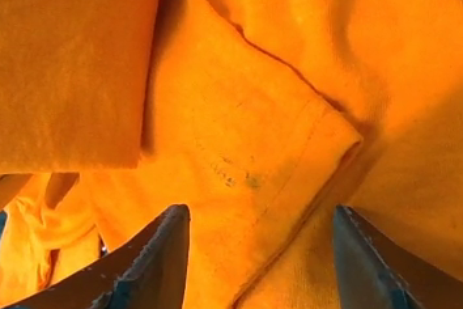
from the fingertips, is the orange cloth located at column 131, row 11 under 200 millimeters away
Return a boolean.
true

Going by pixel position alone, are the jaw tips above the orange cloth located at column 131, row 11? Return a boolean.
false

